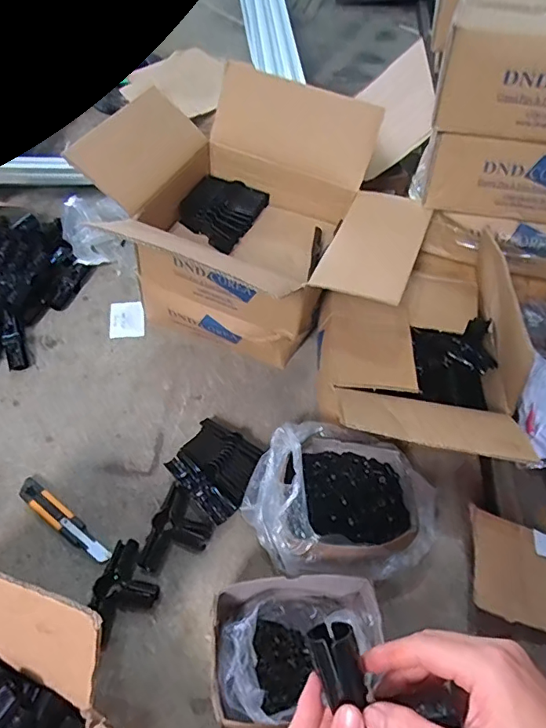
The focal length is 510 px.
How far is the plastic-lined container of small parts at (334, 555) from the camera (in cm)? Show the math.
Edges: (240, 506), (435, 505)
True size ~ 28.8 cm
Size in pixels = sqrt((435 - 240)**2 + (506 - 505)**2) = 195 px
Distance = focal length * true size / size in pixels = 510 * 28.8 / 195 = 75.3 cm
